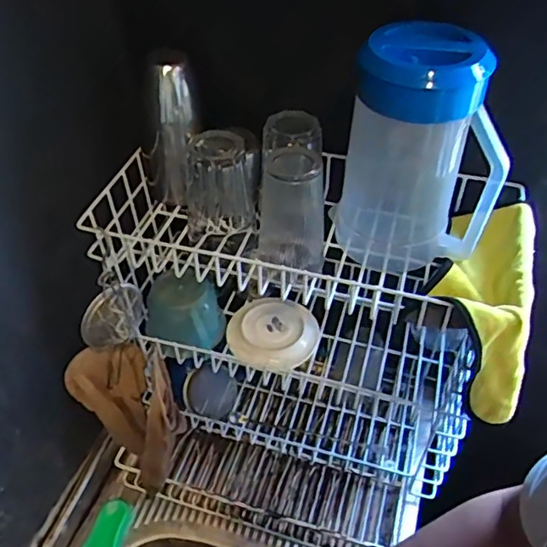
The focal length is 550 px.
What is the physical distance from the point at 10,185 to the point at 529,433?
2.964 feet

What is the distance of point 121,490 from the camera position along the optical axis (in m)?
0.871

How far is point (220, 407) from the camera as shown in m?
0.930

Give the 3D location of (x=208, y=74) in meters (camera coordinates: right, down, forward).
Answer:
(-0.077, -0.235, 0.655)

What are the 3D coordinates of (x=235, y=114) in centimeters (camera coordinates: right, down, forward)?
(-4.8, -20.3, 70.9)

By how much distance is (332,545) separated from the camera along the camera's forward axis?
0.810m

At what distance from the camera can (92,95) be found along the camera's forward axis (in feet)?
2.186

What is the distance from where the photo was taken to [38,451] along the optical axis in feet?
2.368

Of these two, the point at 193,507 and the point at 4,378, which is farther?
the point at 193,507

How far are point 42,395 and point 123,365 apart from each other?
114mm

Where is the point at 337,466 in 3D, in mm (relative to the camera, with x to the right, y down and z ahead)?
(101, 304, 875)

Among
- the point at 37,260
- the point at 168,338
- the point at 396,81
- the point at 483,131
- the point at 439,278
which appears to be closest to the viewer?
the point at 396,81

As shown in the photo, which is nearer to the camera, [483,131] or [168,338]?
[483,131]

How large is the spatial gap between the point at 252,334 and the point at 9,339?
1.051 feet

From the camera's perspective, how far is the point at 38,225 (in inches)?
27.45

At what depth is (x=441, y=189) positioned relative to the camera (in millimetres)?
713

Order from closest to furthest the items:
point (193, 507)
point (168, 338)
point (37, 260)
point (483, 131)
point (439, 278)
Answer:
1. point (483, 131)
2. point (439, 278)
3. point (37, 260)
4. point (168, 338)
5. point (193, 507)

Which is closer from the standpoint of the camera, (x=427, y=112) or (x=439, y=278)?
(x=427, y=112)

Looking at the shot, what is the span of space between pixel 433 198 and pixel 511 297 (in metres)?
0.201

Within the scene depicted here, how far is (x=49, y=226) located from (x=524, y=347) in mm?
575

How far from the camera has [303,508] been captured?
0.849 metres

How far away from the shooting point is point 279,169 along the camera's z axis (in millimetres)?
587

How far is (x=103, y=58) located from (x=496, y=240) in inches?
19.50
